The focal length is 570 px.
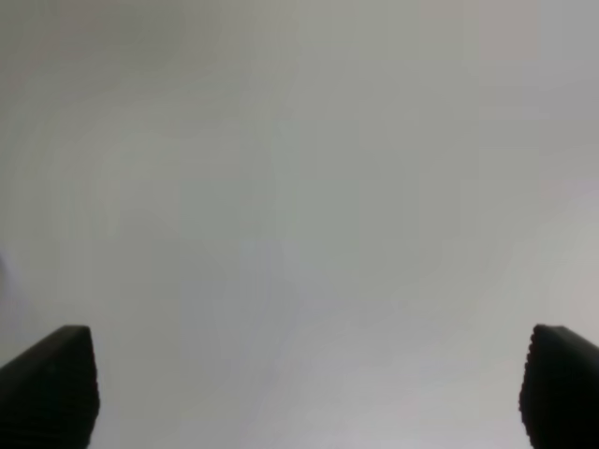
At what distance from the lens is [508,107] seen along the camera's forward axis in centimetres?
43.0

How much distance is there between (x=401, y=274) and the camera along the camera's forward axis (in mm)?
421

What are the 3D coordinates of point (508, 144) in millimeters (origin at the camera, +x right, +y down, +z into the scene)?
(154, -60, 428)

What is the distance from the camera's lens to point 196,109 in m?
0.406

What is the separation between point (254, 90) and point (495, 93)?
18.0 centimetres

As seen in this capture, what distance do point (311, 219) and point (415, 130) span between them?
10.1 cm

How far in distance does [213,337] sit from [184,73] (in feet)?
0.620

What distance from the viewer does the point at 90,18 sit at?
403mm

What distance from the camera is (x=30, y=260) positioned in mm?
395

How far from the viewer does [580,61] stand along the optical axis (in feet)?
1.448

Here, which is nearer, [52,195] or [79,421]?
[79,421]

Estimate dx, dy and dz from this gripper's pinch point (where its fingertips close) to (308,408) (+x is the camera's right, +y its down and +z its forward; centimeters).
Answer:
(0.2, 10.2, 29.1)

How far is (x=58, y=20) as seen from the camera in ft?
1.314

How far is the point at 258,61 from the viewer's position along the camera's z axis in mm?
412

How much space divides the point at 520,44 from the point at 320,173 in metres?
0.184

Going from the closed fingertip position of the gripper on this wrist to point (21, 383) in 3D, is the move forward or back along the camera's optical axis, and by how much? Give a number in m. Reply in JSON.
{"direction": "back", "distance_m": 0.028}

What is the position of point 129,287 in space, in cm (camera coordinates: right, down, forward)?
(-12.1, 4.4, 40.2)

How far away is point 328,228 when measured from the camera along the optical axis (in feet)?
1.371

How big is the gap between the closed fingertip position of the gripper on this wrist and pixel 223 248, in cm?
29.3

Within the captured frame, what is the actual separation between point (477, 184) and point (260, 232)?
6.47 inches

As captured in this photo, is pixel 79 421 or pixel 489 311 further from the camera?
pixel 489 311

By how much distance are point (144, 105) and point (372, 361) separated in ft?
0.808

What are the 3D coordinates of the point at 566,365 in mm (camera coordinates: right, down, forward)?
(48, 25, 103)

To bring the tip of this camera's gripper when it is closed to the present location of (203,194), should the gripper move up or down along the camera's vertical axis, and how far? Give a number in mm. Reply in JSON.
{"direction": "up", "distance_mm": 52}
